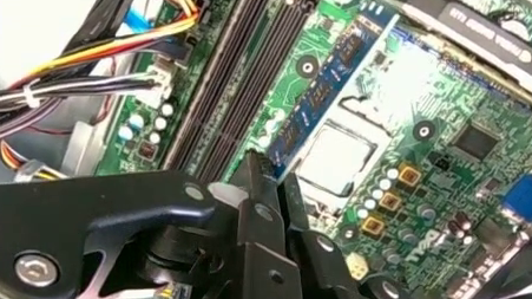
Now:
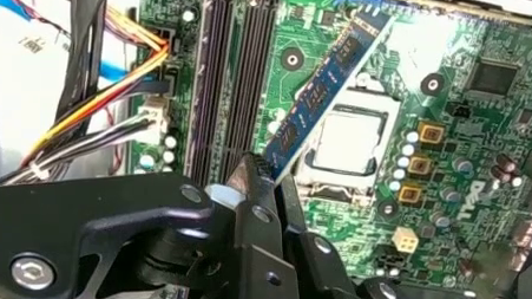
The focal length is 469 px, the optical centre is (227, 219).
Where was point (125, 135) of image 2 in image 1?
[127, 89]
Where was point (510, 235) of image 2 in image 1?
[445, 286]
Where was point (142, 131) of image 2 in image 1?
[144, 90]
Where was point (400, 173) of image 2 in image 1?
[371, 203]
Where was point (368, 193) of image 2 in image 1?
[336, 213]
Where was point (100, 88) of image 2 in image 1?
[120, 34]
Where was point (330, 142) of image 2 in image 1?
[318, 156]
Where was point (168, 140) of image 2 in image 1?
[165, 106]
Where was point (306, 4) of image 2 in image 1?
[336, 19]
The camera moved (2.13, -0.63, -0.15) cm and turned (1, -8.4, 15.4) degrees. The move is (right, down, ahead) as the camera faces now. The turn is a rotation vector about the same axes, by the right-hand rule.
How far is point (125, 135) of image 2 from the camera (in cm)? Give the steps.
Same point in image 1: (127, 89)
Lens distortion: small
With the camera's turn undone = (127, 89) rotated by (-1, 8.4, -15.4) degrees = (168, 122)
Parallax in x = 168 - 125 = 43 px
Pixels from centre = 168 - 227 = -59 px
Depth = (focal length · move right - pixels from centre · move ahead) / parallax = (469 · 2.13 - (-59) · (-0.15)) / 43 = (998.97 - 8.85) / 43 = 990.12 / 43 = 23.0 cm
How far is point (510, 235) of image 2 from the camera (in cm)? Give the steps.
Same point in image 1: (445, 286)
Lens distortion: small
With the camera's turn undone = (445, 286) rotated by (-1, 8.4, -15.4) degrees = (548, 225)
Parallax in x = 548 - 510 = 38 px
Pixels from centre = 548 - 227 = 321 px
Depth = (focal length · move right - pixels from centre · move ahead) / parallax = (469 · 2.13 - 321 · (-0.15)) / 38 = (998.97 - (-48.15)) / 38 = 1047.12 / 38 = 27.6 cm
